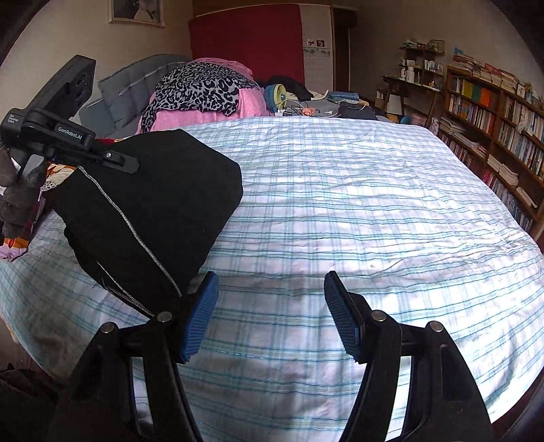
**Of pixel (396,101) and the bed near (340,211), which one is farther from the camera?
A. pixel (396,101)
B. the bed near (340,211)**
A.

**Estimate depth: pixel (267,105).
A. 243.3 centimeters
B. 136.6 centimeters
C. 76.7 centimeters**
B.

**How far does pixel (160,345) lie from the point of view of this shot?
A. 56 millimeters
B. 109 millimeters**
A.

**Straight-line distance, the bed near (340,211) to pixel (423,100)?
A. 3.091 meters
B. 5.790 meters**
A.

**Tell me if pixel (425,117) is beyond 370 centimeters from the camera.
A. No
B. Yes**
A.

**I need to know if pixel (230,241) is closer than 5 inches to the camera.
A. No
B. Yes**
A.

